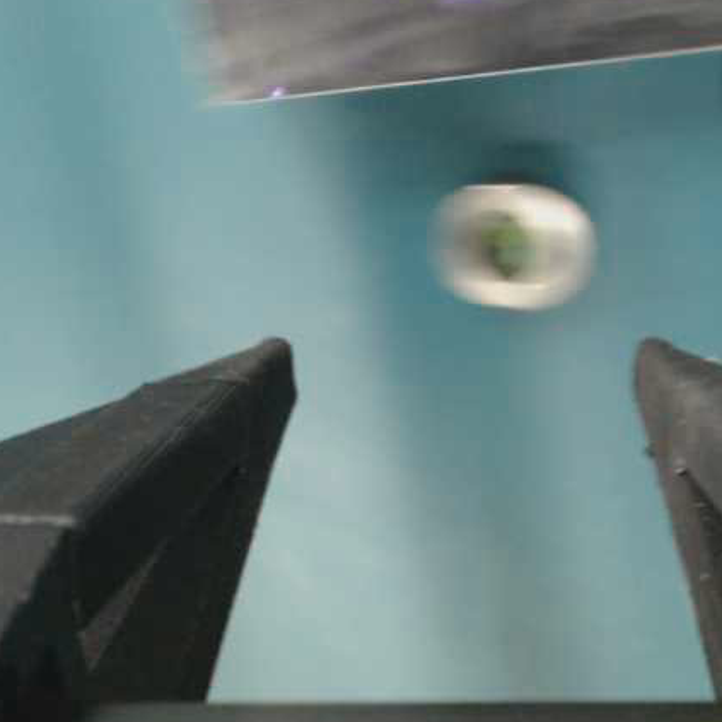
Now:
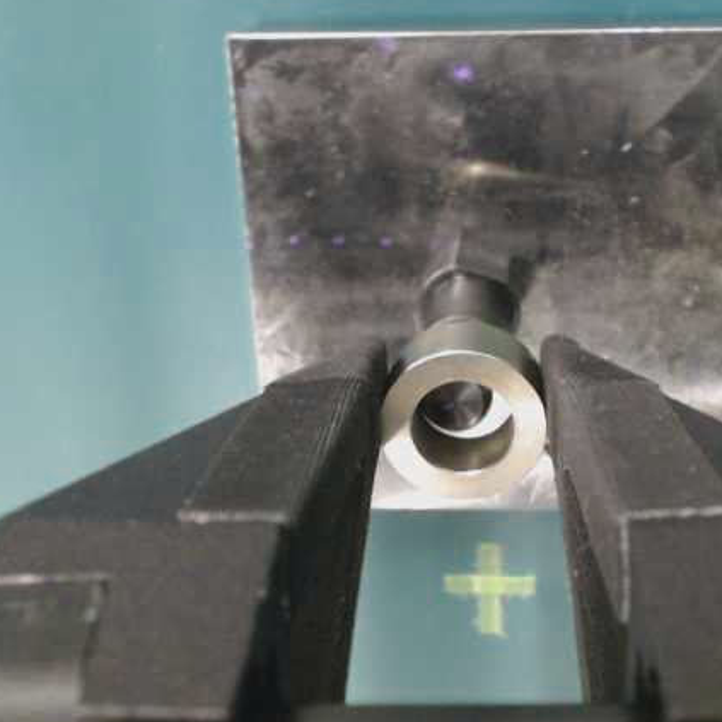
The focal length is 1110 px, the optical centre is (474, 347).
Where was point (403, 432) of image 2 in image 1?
moved
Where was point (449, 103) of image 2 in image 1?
out of view
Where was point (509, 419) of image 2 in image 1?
moved
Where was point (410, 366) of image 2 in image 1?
moved
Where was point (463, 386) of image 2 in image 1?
moved
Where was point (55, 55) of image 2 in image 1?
out of view
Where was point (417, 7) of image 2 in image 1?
out of view
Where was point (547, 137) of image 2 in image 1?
out of view
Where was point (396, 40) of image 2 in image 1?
out of view
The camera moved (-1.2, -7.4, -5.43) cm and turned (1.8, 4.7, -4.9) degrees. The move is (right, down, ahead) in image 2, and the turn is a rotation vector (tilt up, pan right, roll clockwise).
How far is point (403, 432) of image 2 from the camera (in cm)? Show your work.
Match in image 1: it moved, so can't triangulate
Estimated depth ~ 15.7 cm
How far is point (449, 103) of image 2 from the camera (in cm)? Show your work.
Match in image 1: out of view, so can't triangulate
Estimated depth ~ 20.8 cm
